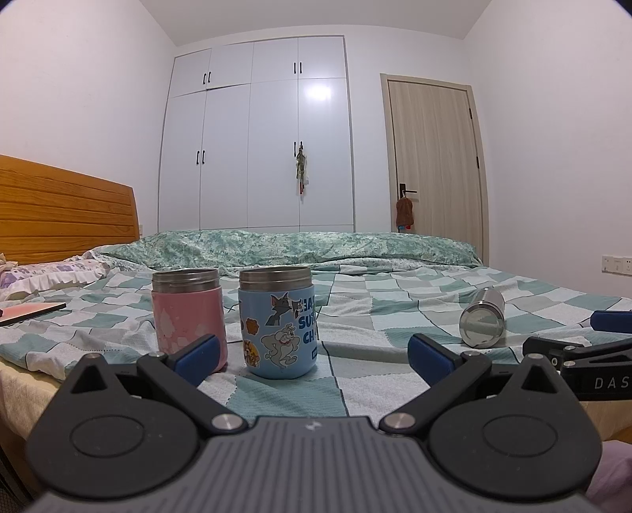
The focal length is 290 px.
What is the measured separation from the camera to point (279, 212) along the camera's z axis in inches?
90.29

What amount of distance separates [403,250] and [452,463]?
3.714 ft

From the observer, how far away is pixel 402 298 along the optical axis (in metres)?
0.669

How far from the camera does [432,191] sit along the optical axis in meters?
2.237

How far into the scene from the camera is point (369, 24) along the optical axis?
2.123 m

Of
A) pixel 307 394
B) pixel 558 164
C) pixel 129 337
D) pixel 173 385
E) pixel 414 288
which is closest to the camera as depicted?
pixel 173 385

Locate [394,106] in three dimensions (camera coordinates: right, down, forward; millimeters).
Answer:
(674, -1326, 2193)

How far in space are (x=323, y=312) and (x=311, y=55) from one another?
2.556m

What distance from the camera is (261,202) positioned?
2293mm

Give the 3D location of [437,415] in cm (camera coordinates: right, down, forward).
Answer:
(3.0, 3.8, 6.2)

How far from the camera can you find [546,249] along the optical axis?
59.70 inches

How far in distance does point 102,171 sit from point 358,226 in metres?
1.958

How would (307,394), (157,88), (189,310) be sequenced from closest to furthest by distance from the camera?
(307,394) < (189,310) < (157,88)

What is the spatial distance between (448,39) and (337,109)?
1.531 metres

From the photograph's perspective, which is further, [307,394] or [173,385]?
[307,394]

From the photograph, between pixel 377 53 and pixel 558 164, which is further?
pixel 377 53

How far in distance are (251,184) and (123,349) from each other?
2156mm

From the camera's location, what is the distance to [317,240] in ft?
3.970

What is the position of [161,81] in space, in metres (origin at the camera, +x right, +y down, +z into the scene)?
(-1.439, -1.703, 2.105)

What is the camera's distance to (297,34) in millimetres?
2168

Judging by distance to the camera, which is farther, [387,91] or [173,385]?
[387,91]

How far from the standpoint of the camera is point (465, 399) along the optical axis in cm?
7.1

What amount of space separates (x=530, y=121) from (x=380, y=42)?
61.01 inches
